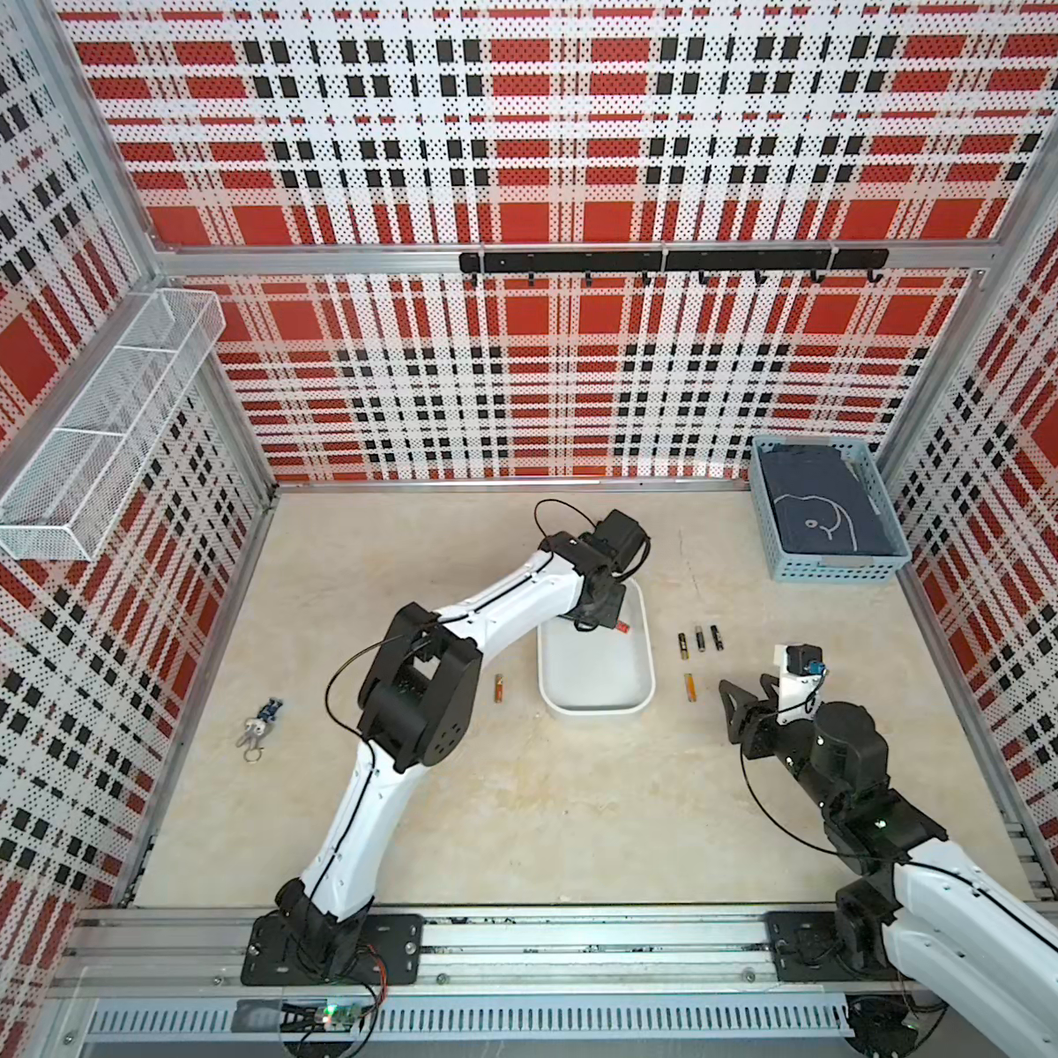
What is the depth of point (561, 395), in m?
1.15
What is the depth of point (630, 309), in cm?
100.5
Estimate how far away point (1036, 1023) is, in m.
0.51
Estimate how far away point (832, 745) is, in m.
0.64
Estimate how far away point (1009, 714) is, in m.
0.94
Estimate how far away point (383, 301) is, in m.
0.99
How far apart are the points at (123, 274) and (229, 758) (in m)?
0.68
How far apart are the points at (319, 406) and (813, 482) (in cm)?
90.2
